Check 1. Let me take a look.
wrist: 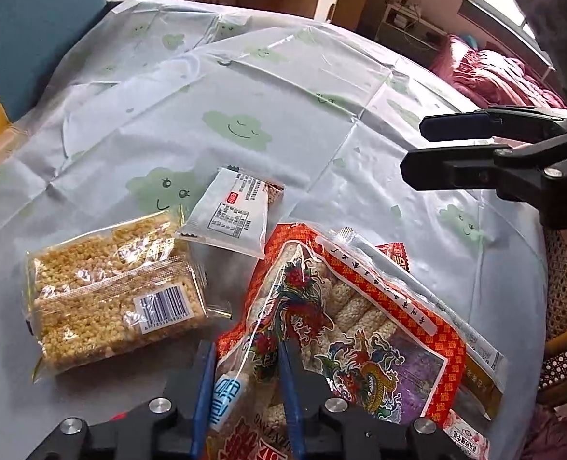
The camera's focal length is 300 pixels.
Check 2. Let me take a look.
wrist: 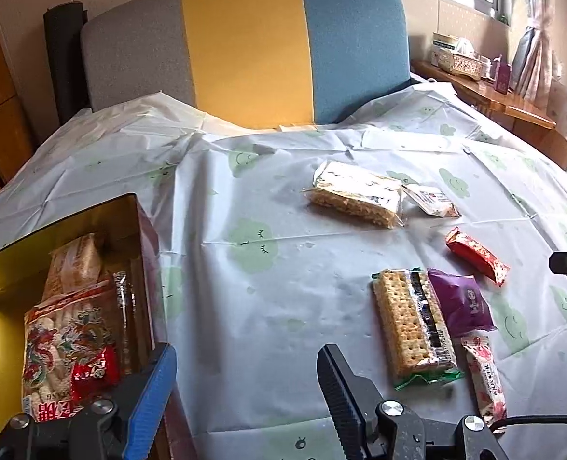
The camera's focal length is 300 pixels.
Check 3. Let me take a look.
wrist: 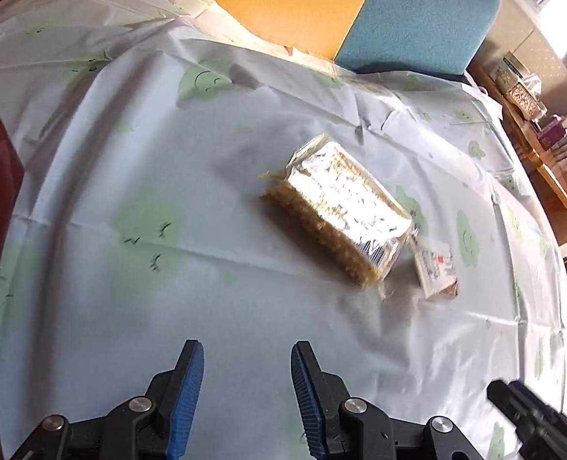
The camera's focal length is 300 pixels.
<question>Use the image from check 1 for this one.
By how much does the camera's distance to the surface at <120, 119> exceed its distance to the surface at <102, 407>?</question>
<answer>By about 4.8 inches.</answer>
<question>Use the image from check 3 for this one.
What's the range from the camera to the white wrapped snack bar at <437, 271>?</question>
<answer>The white wrapped snack bar at <437, 271> sits about 8.4 inches away.</answer>
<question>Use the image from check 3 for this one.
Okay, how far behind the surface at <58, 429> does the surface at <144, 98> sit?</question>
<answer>My estimate is 5.5 inches.</answer>
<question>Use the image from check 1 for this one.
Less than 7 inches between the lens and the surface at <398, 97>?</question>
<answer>Nope</answer>
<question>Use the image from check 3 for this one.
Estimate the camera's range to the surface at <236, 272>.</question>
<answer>The surface at <236, 272> sits about 6.6 inches away.</answer>
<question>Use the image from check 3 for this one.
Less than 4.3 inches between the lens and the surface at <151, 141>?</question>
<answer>Nope</answer>
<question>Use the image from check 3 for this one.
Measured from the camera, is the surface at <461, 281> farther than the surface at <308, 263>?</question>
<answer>Yep</answer>
